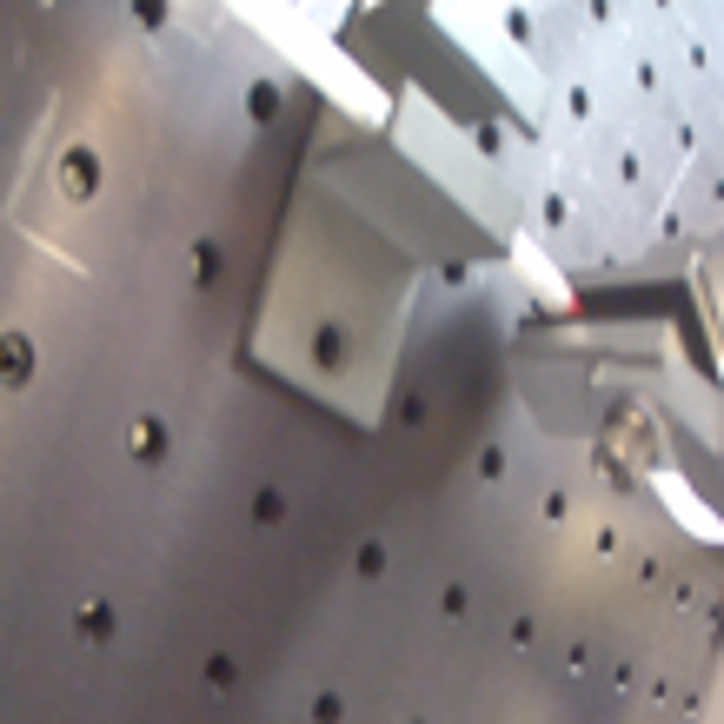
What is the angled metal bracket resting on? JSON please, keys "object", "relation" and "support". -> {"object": "angled metal bracket", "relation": "on", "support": "metal plate with a grid of holes"}
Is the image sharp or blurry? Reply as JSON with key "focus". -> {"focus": "blurry"}
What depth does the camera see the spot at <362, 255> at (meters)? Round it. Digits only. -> 0.13
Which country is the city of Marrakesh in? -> Marrakesh is in Morocco.
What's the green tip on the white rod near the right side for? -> The tip of that white rod is red, not green, and the photo doesn't show what it's for.
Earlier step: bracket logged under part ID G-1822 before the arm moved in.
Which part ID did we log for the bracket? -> G-1822
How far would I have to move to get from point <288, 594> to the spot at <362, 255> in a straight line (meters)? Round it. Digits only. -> 0.05
